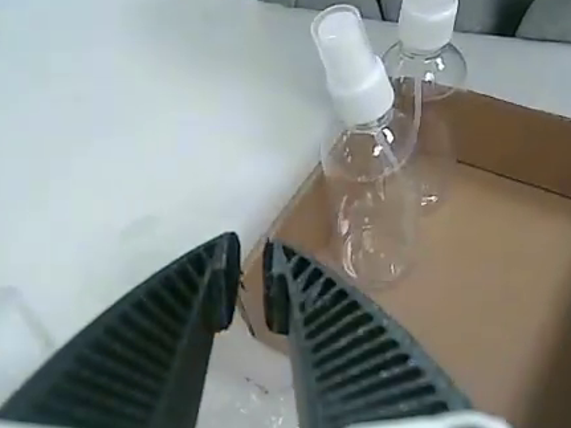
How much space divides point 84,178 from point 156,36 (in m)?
0.138

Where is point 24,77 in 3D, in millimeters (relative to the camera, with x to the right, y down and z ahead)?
(-191, -100, 430)

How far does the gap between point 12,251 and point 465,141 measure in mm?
258

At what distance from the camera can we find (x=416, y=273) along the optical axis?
29.6 centimetres

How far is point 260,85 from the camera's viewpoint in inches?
15.51

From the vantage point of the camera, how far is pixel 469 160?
330 mm

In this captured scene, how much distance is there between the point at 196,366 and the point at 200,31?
36.7cm

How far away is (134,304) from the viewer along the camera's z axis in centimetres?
10.8

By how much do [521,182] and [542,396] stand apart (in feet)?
0.382

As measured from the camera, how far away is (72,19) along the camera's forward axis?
0.468m

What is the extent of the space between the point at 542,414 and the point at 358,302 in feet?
0.586

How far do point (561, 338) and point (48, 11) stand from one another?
1.436 ft

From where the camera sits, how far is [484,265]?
29.4cm

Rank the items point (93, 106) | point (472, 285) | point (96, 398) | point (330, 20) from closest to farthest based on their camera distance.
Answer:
point (96, 398)
point (330, 20)
point (472, 285)
point (93, 106)

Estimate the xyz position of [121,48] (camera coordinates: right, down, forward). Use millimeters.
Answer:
(-122, -123, 437)

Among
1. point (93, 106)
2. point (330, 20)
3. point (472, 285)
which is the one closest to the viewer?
point (330, 20)

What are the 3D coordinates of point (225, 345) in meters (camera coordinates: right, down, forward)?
(-0.028, 0.062, 0.286)

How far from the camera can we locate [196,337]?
11.1 cm

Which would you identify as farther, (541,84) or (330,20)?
(541,84)

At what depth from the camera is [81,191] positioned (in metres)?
0.358

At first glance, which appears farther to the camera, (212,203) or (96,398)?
(212,203)

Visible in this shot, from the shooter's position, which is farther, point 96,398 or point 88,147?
point 88,147

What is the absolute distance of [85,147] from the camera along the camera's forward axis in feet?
1.245
